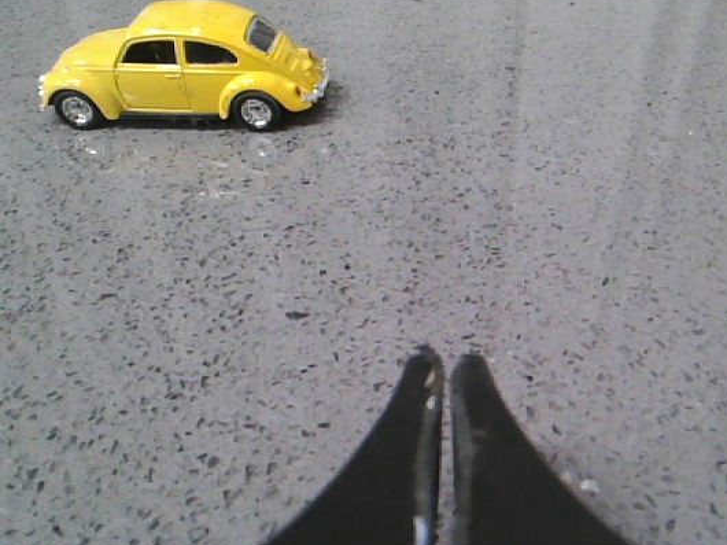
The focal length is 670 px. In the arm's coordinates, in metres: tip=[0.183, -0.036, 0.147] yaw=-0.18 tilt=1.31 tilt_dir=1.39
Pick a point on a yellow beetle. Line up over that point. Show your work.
Yellow beetle: at (194, 58)
Where the gripper would land: (452, 528)
Error right in the picture ≈ -0.092 m
Error up in the picture ≈ 0.169 m
Picture right, in the arm's axes = (cos(yaw), sin(yaw)) = (cos(-0.18), sin(-0.18)) = (0.984, -0.179)
Picture up, in the arm's axes = (-sin(yaw), cos(yaw)) = (0.179, 0.984)
Move = error right · picture right + error up · picture up = -0.092 · (0.984, -0.179) + 0.169 · (0.179, 0.984) = (-0.060, 0.183) m
Target = tip + move = (0.183, -0.036) + (-0.060, 0.183) = (0.123, 0.147) m
Length of the move = √((-0.060)² + 0.183²) = 0.193 m
Lined up before the move (within 0.02 m)? 0.193 ≥ 0.02, so no
